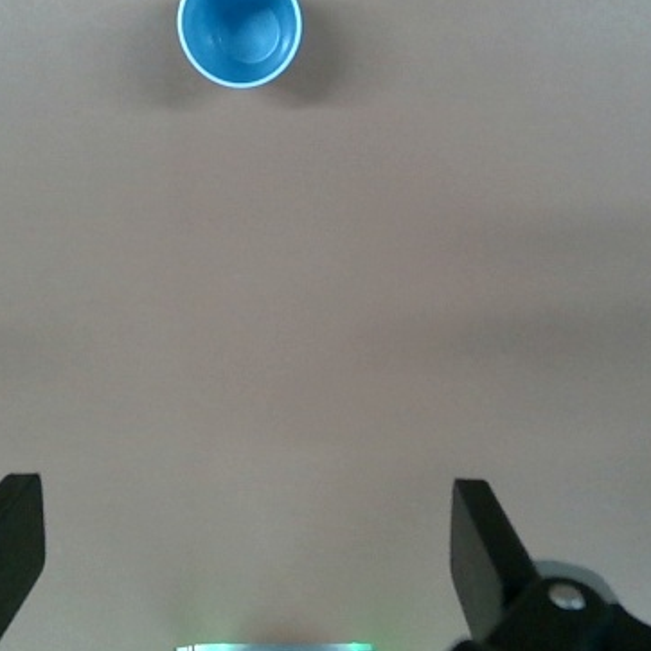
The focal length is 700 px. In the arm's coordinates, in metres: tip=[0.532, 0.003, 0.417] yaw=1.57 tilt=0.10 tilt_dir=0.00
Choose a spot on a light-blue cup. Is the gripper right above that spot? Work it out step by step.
Light-blue cup: pixel (241, 20)
Where the gripper would land: (280, 203)
Error right in the picture ~ -0.028 m
Error up in the picture ~ 0.144 m
Picture right, in the arm's axes = (cos(yaw), sin(yaw)) = (cos(1.57), sin(1.57)) = (0.001, 1.000)
Picture up, in the arm's axes = (-sin(yaw), cos(yaw)) = (-1.000, 0.001)
Move = error right * picture right + error up * picture up = -0.028 * (0.001, 1.000) + 0.144 * (-1.000, 0.001) = (-0.144, -0.028) m
New position = tip + move = (0.532, 0.003) + (-0.144, -0.028) = (0.388, -0.025) m
Length of the move = sqrt((-0.144)**2 + (-0.028)**2) = 0.147 m
Lined up (within 0.02 m)? 0.147 >= 0.02, so no
